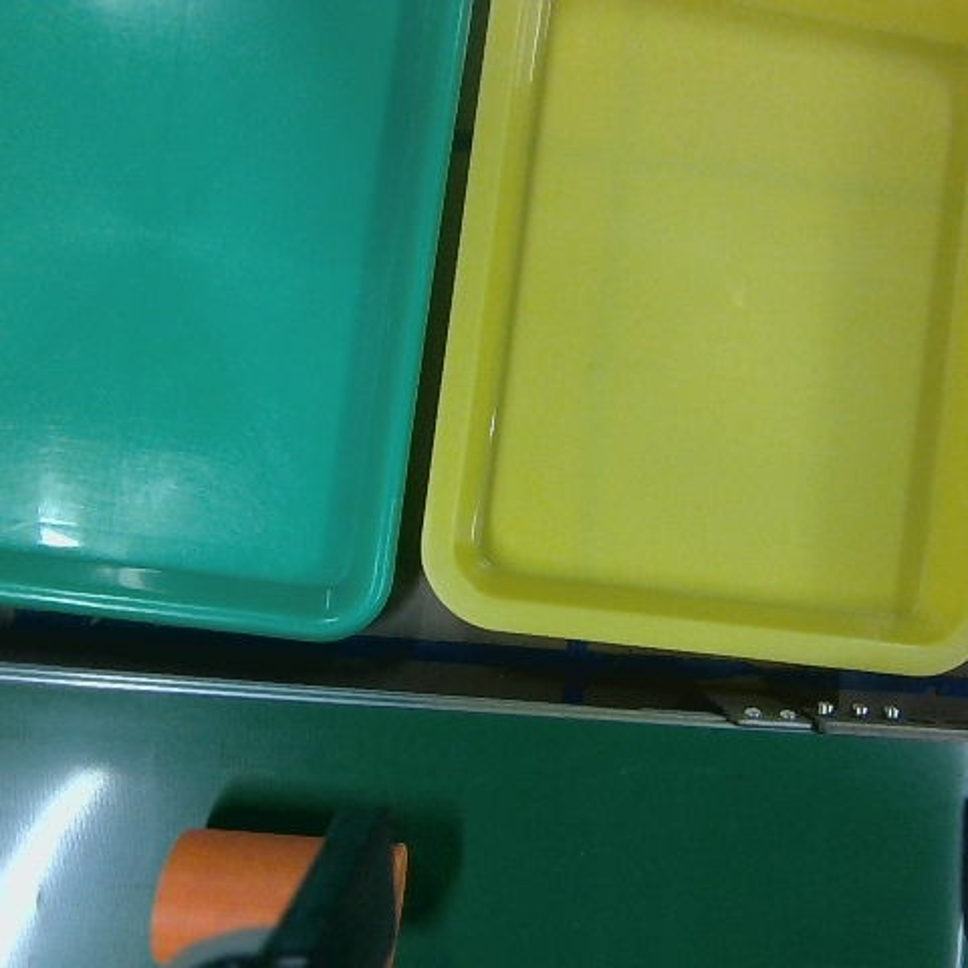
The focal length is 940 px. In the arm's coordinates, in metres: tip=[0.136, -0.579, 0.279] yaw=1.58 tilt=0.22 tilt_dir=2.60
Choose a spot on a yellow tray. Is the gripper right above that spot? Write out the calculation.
Yellow tray: at (739, 331)
Spot straight below the gripper: (561, 657)
Offset right in the image ≈ 0.087 m
Offset up in the image ≈ 0.152 m
Image right, in the arm's axes = (cos(yaw), sin(yaw)) = (cos(1.58), sin(1.58)) = (-0.009, 1.000)
Image up, in the arm's axes = (-sin(yaw), cos(yaw)) = (-1.000, -0.009)
Move = offset right × image right + offset up × image up = 0.087 × (-0.009, 1.000) + 0.152 × (-1.000, -0.009) = (-0.153, 0.086) m
Target = tip + move = (0.136, -0.579) + (-0.153, 0.086) = (-0.017, -0.493) m
Length of the move = √((-0.153)² + 0.086²) = 0.176 m
Lined up (within 0.02 m)? 0.176 ≥ 0.02, so no
